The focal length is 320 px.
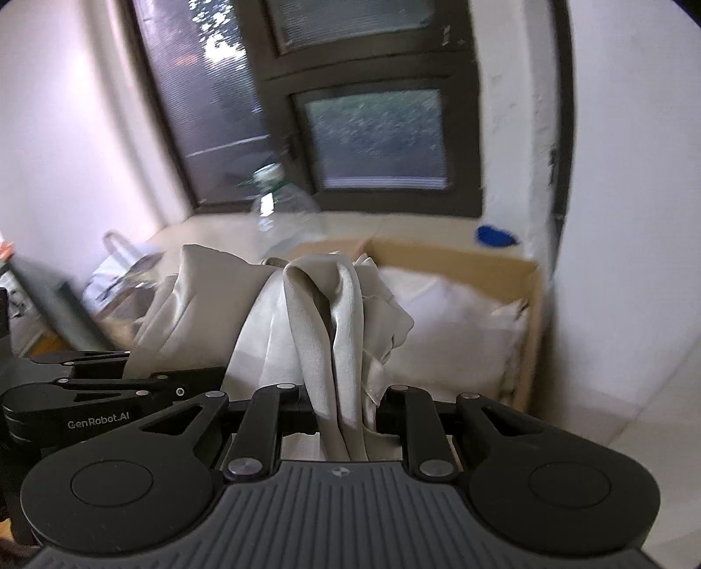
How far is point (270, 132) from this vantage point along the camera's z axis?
3.523 feet

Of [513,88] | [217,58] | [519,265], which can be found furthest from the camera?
[217,58]

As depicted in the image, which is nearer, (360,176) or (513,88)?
(513,88)

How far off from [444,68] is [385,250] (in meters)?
0.60

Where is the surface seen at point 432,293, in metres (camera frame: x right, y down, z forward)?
(0.125, -0.004, 0.425)

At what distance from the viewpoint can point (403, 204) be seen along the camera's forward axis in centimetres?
104.3

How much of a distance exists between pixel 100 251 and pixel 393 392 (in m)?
1.61

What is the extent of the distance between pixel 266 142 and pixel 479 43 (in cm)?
84.3

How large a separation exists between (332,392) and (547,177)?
78.1 centimetres

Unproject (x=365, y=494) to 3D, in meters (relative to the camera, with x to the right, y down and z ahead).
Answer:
(0.004, 0.032, 0.046)

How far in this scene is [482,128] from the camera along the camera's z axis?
2.416ft

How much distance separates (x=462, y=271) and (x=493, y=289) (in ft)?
0.18

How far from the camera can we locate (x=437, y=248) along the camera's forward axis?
0.45 m

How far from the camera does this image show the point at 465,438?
0.07 metres

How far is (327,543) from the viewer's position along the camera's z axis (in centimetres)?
3.6

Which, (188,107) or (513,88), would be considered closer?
(513,88)

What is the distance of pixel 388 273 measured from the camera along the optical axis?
49.1 cm

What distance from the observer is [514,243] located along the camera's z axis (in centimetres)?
77.1

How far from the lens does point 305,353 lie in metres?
0.09

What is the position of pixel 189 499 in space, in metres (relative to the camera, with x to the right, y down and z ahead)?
(-0.024, 0.032, 0.041)

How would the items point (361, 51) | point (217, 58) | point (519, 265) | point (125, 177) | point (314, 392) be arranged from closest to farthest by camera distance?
1. point (314, 392)
2. point (519, 265)
3. point (361, 51)
4. point (217, 58)
5. point (125, 177)

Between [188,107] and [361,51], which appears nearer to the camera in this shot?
[361,51]

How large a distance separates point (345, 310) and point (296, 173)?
45.60 inches
